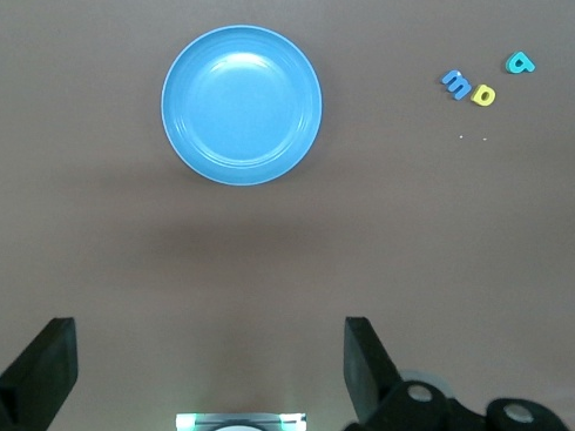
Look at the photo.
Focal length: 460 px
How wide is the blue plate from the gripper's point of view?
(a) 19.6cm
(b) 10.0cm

(a) 19.6cm

